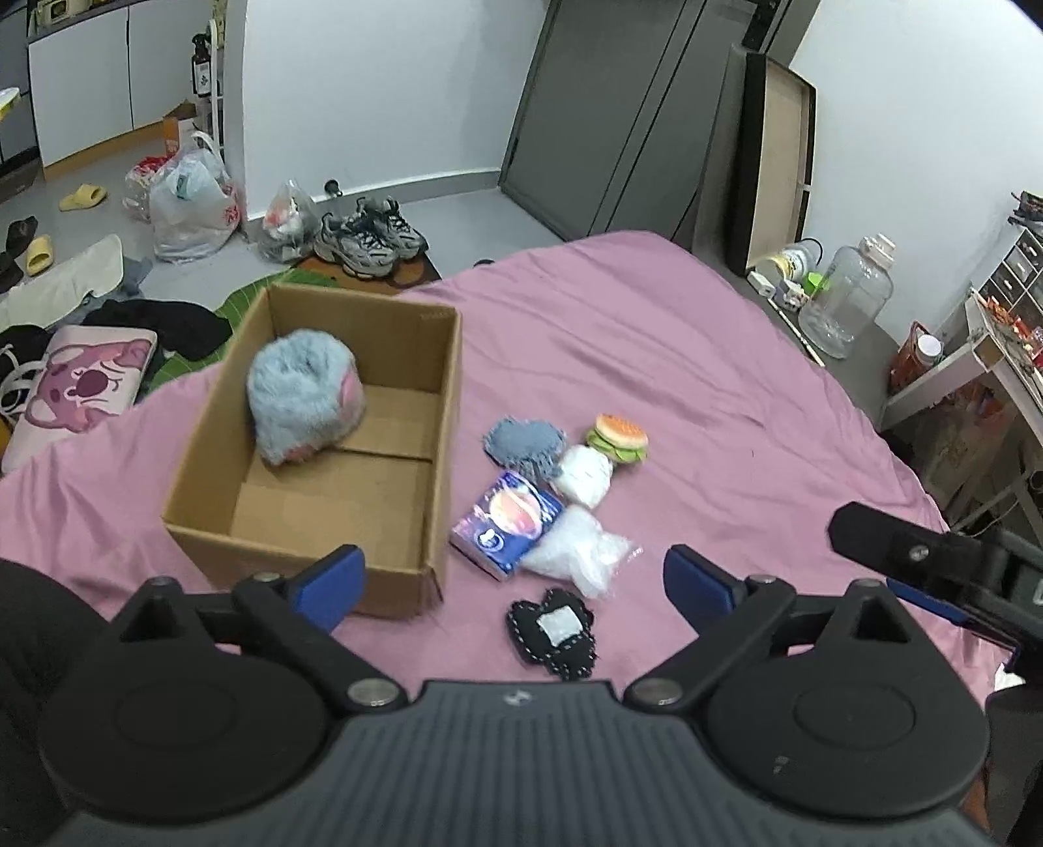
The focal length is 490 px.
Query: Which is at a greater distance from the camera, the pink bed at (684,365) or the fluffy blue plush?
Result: the pink bed
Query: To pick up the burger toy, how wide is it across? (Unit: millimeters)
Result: 50 mm
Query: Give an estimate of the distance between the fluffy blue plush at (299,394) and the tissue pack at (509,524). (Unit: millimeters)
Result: 167 mm
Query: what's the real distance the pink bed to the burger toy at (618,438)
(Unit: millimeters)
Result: 171 mm
